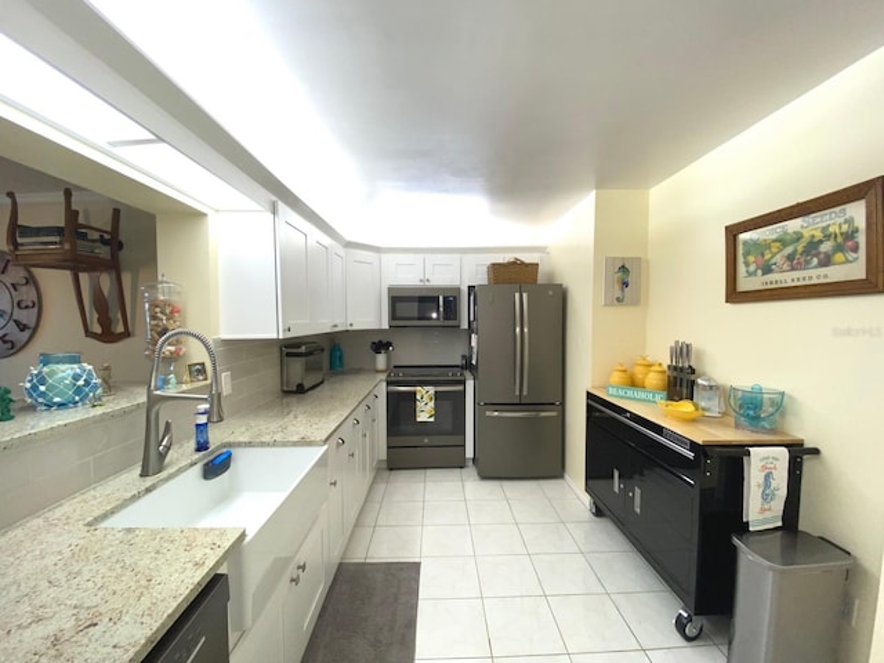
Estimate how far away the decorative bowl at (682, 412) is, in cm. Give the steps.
Opposite edges: (661, 410), (700, 410)
Real size ≈ 20.4 cm
Size in the image = 700 - 661 = 39 px
Focal length ≈ 350 px
Depth = focal length * real size / size in the image = 350 * 20.4 / 39 = 183.1 cm
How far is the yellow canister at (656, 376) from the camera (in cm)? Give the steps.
Opposite edges: (656, 363), (656, 390)
Real size ≈ 17.7 cm
Size in the image = 390 - 363 = 27 px
Depth = focal length * real size / size in the image = 350 * 17.7 / 27 = 229.4 cm
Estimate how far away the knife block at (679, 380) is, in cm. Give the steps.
Opposite edges: (681, 365), (681, 400)
Real size ≈ 21.4 cm
Size in the image = 400 - 365 = 35 px
Depth = focal length * real size / size in the image = 350 * 21.4 / 35 = 214.0 cm
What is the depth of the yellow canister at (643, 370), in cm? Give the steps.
Opposite edges: (646, 357), (635, 386)
Real size ≈ 21.9 cm
Size in the image = sqrt((646 - 635)^2 + (386 - 357)^2) = 31 px
Depth = focal length * real size / size in the image = 350 * 21.9 / 31 = 247.3 cm
